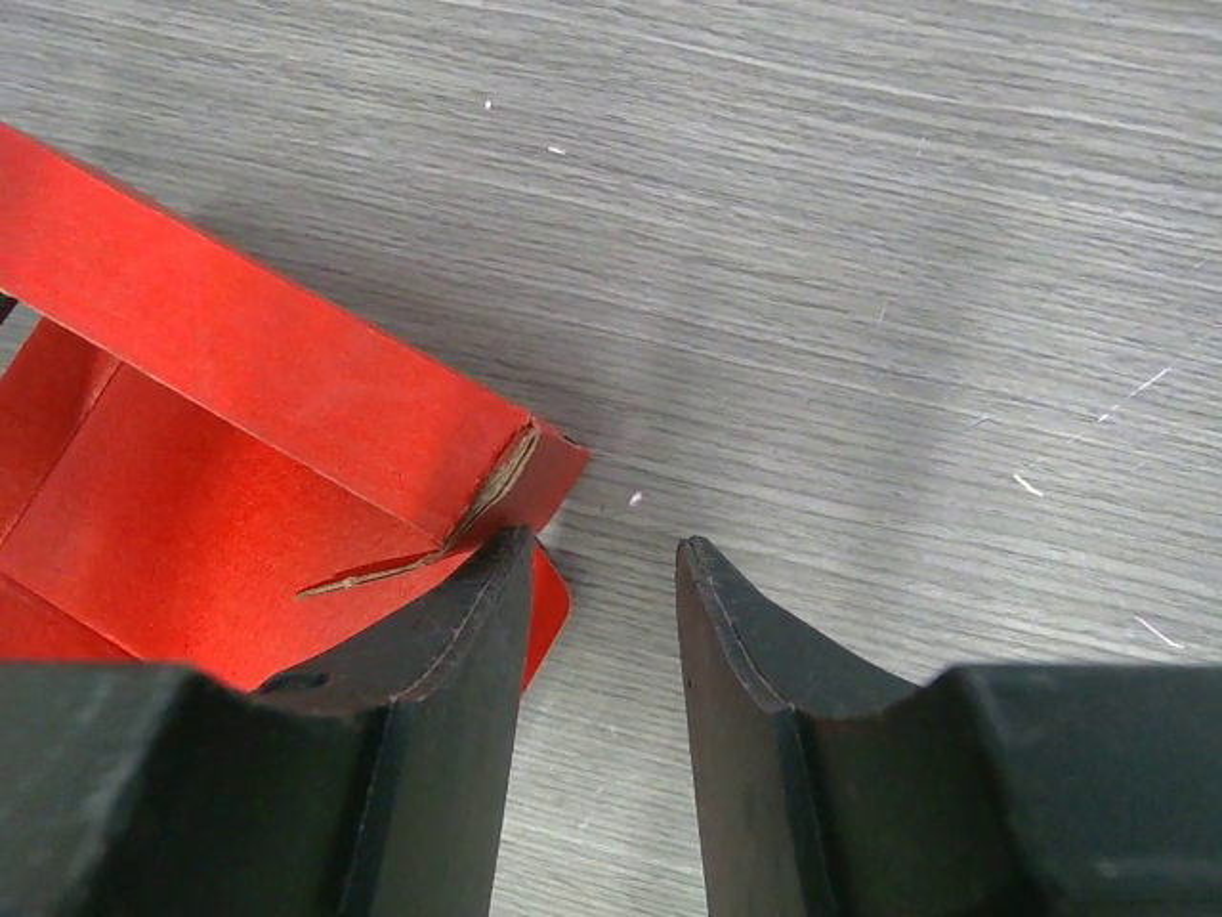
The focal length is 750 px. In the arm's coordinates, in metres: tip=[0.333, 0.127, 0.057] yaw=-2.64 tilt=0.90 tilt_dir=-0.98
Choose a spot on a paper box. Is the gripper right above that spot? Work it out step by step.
Paper box: pixel (239, 472)
Where the gripper would land: (620, 533)
Offset right in the picture: about -0.093 m
Offset up in the picture: about 0.014 m
Picture right, in the arm's axes = (cos(yaw), sin(yaw)) = (cos(-2.64), sin(-2.64)) = (-0.877, -0.481)
Picture up, in the arm's axes = (-sin(yaw), cos(yaw)) = (0.481, -0.877)
Move = offset right * picture right + offset up * picture up = -0.093 * (-0.877, -0.481) + 0.014 * (0.481, -0.877) = (0.088, 0.032) m
New position = tip + move = (0.333, 0.127) + (0.088, 0.032) = (0.421, 0.159) m
Distance to move = sqrt(0.088^2 + 0.032^2) = 0.094 m
Lined up (within 0.02 m)? 0.094 >= 0.02, so no
